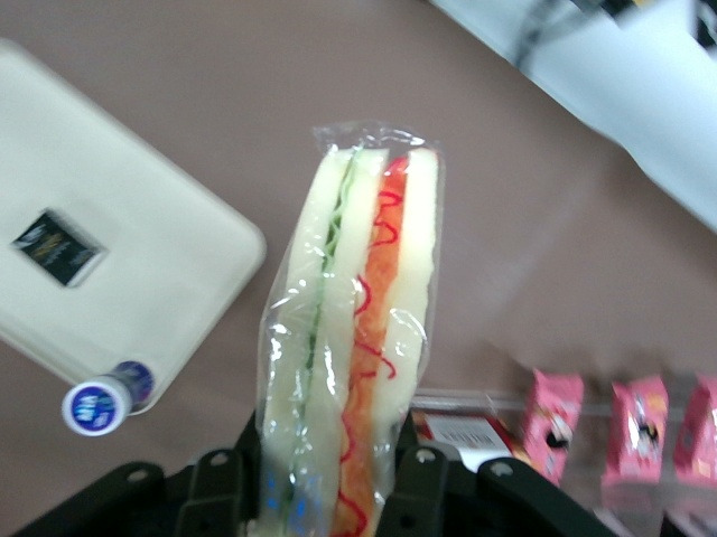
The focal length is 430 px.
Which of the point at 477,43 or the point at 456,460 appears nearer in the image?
the point at 456,460

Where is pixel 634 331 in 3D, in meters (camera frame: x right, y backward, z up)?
(0.344, -0.543, -0.080)

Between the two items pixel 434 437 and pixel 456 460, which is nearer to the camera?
pixel 456 460

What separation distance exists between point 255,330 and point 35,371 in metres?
0.255

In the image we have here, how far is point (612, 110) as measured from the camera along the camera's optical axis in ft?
1.655

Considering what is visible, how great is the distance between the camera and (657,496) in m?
0.548

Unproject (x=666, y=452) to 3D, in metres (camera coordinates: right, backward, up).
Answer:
(0.380, -0.537, -0.231)

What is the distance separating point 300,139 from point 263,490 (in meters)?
0.438

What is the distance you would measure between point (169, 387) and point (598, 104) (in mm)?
606

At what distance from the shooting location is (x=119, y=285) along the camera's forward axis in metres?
0.490

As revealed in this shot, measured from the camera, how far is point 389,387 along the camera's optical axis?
0.133 m

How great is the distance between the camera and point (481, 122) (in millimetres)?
514

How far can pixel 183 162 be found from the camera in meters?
0.491

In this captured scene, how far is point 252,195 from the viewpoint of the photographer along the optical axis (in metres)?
0.499

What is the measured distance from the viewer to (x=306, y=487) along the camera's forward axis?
121 millimetres

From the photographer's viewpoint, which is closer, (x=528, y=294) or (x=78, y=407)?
(x=78, y=407)

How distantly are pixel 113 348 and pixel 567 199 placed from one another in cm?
56.7

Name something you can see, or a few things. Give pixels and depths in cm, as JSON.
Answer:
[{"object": "sandwich", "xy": [352, 336], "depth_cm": 13.7}]
